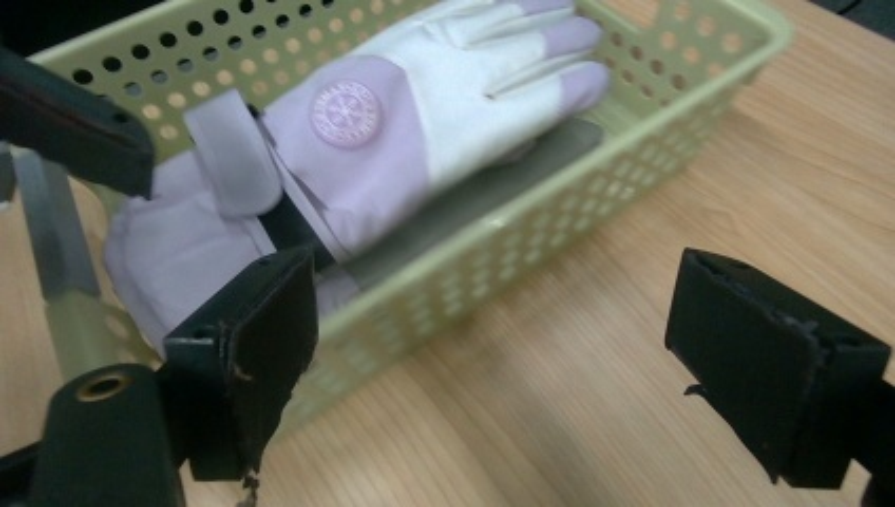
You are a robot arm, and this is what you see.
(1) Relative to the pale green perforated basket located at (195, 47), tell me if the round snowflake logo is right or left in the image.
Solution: right
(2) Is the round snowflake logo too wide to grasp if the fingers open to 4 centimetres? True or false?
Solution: false
